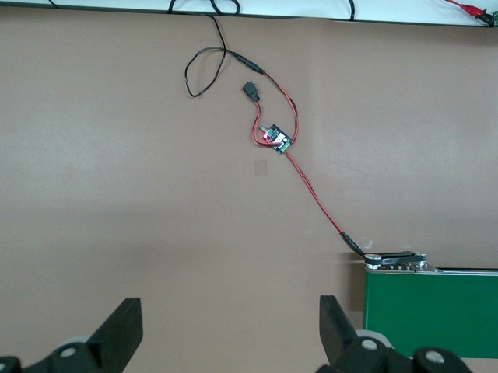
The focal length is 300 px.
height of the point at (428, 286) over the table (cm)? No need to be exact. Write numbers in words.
Seven centimetres.
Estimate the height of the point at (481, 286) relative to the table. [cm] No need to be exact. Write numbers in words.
Seven centimetres.
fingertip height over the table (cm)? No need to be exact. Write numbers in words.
Forty-two centimetres.
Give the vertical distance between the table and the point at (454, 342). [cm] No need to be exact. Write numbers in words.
Seven centimetres.
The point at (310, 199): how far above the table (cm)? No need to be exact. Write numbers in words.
Zero centimetres.
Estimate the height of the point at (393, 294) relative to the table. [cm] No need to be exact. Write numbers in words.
Seven centimetres.
